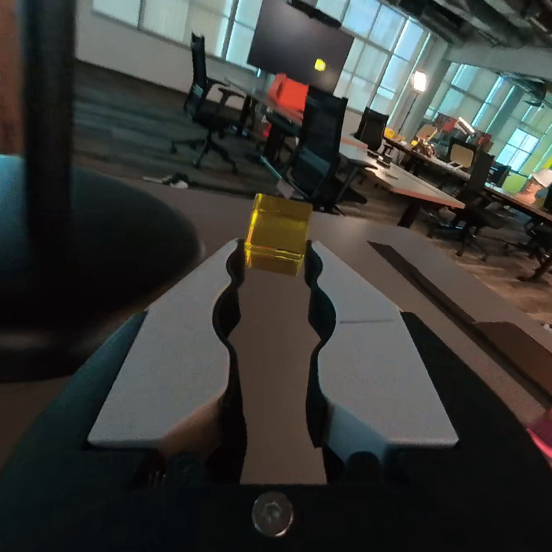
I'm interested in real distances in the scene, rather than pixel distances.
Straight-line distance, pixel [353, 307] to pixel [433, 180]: 5.48 metres.
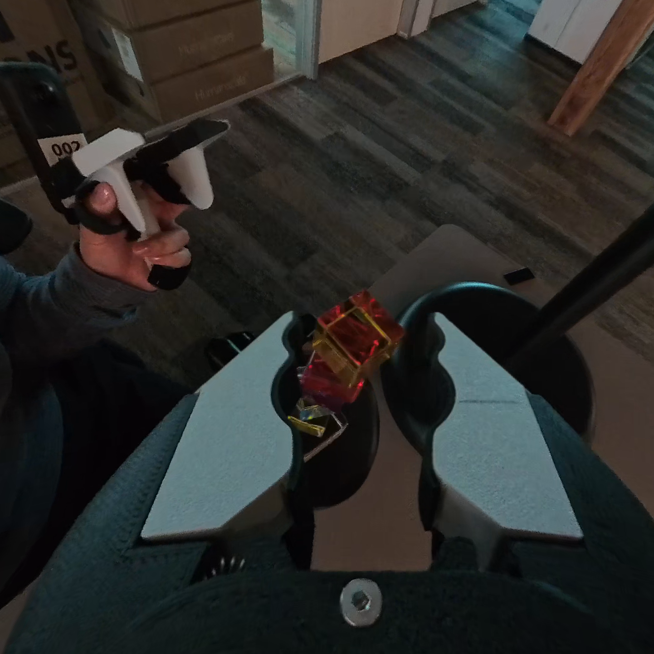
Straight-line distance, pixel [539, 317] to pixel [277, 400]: 0.29 metres.
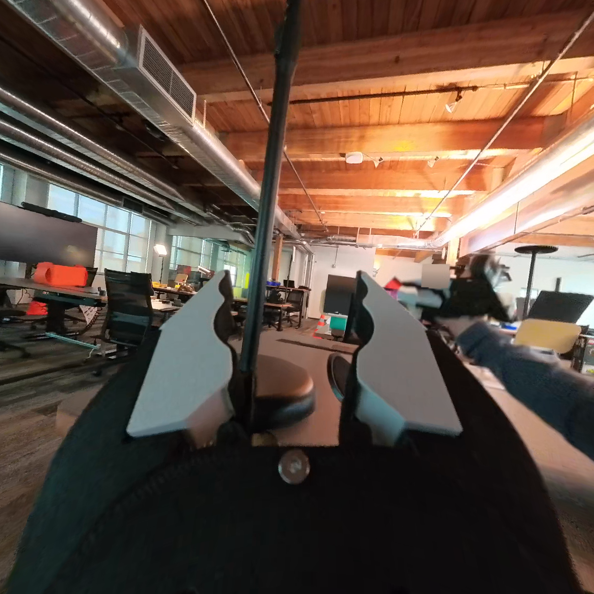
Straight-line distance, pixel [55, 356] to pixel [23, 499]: 2.13 metres.
